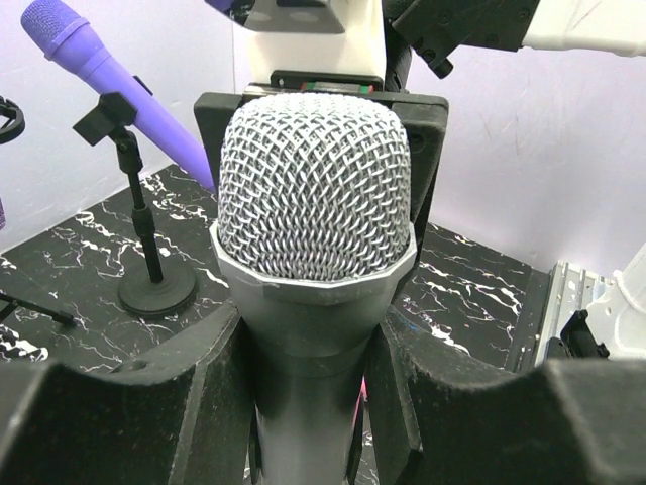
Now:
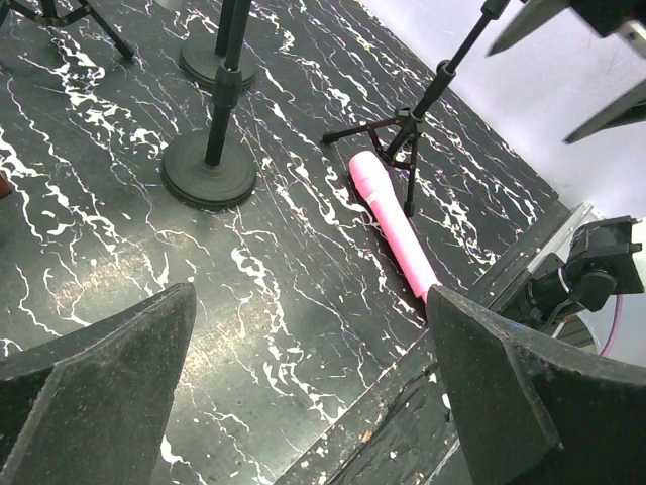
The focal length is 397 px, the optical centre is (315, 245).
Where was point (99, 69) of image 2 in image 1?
[42, 350]
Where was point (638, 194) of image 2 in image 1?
[603, 240]
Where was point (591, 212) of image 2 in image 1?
[570, 268]
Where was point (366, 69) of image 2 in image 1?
hidden
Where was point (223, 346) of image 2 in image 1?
out of view
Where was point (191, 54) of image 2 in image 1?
[128, 292]
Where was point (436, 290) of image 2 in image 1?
moved
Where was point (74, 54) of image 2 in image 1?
[14, 345]
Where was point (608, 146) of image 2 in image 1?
[552, 209]
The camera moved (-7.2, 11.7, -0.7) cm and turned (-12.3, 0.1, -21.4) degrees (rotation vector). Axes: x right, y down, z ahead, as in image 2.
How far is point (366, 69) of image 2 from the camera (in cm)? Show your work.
Same point in image 1: hidden, so can't triangulate
Depth by eye ≈ 69.9 cm
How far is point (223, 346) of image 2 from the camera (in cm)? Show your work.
Same point in image 1: out of view, so can't triangulate
Depth by eye ≈ 37.6 cm
